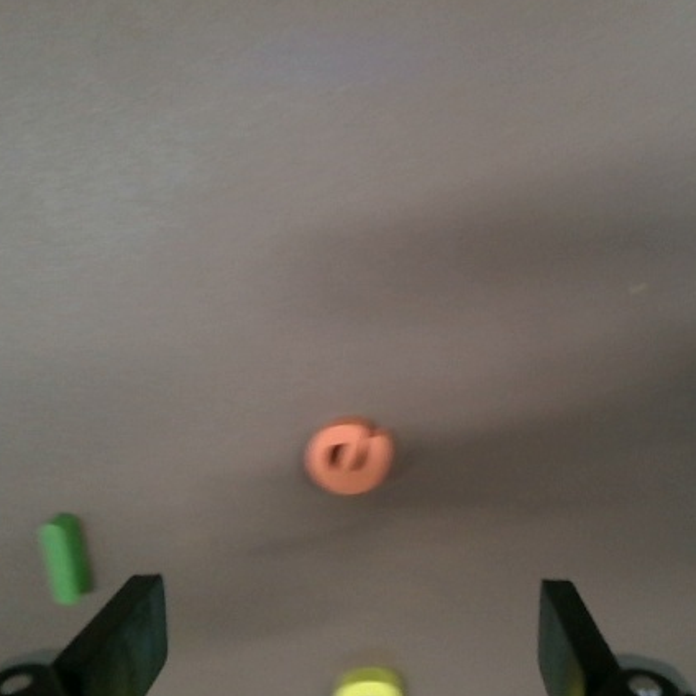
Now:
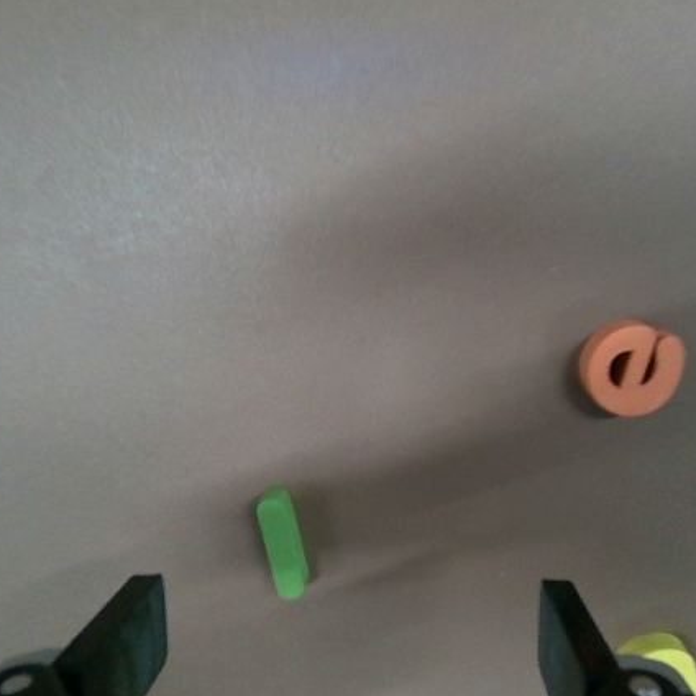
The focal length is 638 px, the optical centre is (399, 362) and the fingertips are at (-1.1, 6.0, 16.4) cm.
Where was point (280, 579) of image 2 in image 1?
[56, 588]
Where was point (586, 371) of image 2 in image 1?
[308, 456]
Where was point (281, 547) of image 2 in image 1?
[54, 564]
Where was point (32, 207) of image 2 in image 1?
out of view
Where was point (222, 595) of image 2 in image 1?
[12, 593]
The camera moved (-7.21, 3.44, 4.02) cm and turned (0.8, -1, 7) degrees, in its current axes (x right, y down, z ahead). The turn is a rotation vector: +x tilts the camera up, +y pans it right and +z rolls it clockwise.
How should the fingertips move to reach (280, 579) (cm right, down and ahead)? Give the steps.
In image 1: (56, 588)
Lens distortion: small
Without the rotation = (56, 588) rotated by (-0.8, 1, -7) degrees = (99, 635)
Disparity in x = 99 - 280 = -181 px
Pixels from centre = 99 - 399 = -300 px
Depth = (focal length * move right - pixels from centre * move ahead) / disparity = (638 * (-7.21) - (-300) * 4.02) / (-181) = (-4599.98 - (-1206)) / (-181) = -3393.98 / (-181) = 18.8 cm
Right of the camera = (x - centre x) * depth / focal length = (280 - 399) * 18.8 / 638 = -3.5 cm
Down from the camera = (y - centre y) * depth / focal length = (579 - 362) * 18.8 / 638 = 6.4 cm
From the fingertips = (right, down, depth) - fingertips = (-3.5, 6.4, 18.8) - (-1.1, 6.0, 16.4) = (-2.4, 0.4, 2.4) cm
Is that point where the fingertips would close? no
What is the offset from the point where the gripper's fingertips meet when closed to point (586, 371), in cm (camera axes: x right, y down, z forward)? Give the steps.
In image 1: (308, 456)
Lens distortion: small
Without the rotation = (308, 456) rotated by (-0.8, 1, -7) degrees = (332, 475)
Disparity in x = 332 - 586 = -254 px
Pixels from centre = 332 - 399 = -67 px
Depth = (focal length * move right - pixels from centre * move ahead) / disparity = (638 * (-7.21) - (-67) * 4.02) / (-254) = (-4599.98 - (-269.34)) / (-254) = -4330.64 / (-254) = 17.0 cm
Right of the camera = (x - centre x) * depth / focal length = (586 - 399) * 17.0 / 638 = 5.0 cm
Down from the camera = (y - centre y) * depth / focal length = (371 - 362) * 17.0 / 638 = 0.2 cm
From the fingertips = (right, down, depth) - fingertips = (5.0, 0.2, 17.0) - (-1.1, 6.0, 16.4) = (6.1, -5.8, 0.6) cm
Is that point where the fingertips would close? no
